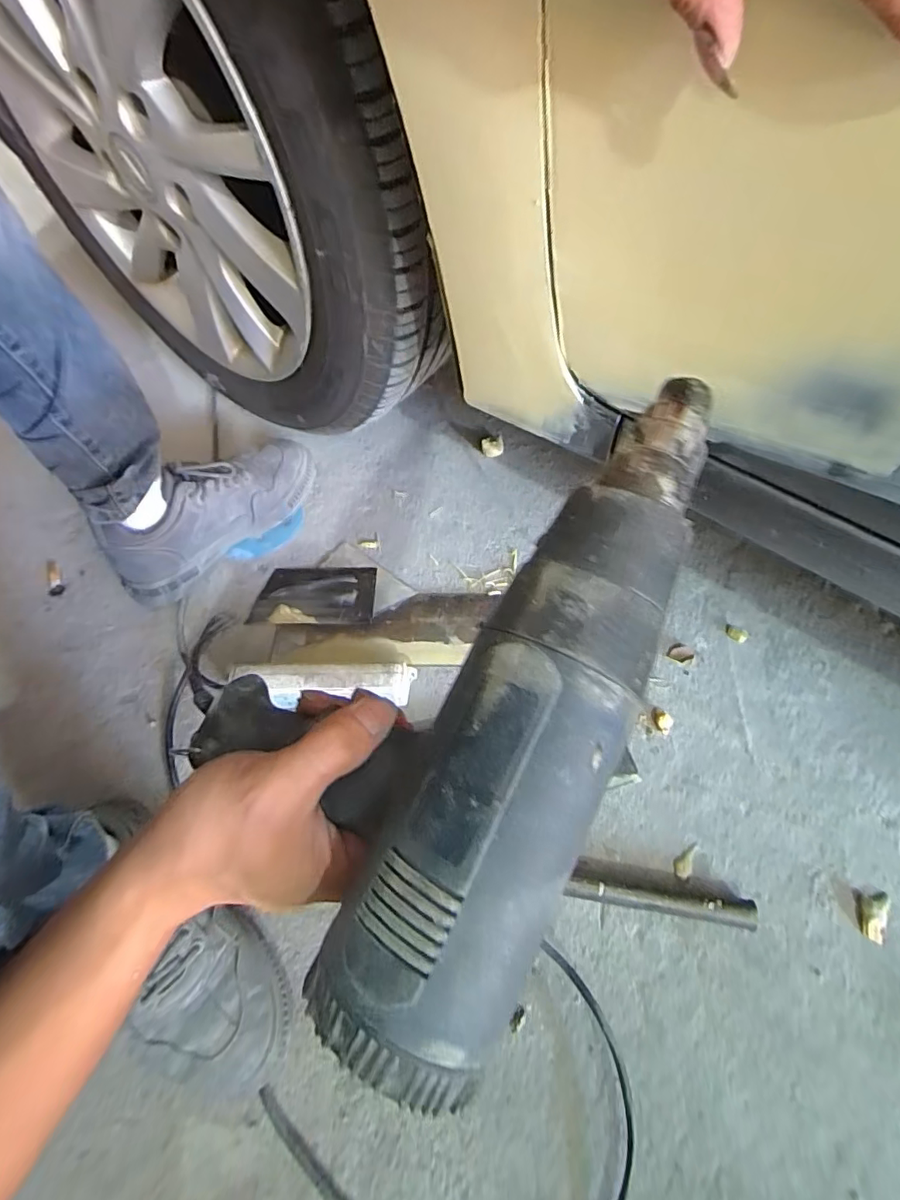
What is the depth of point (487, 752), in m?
0.182
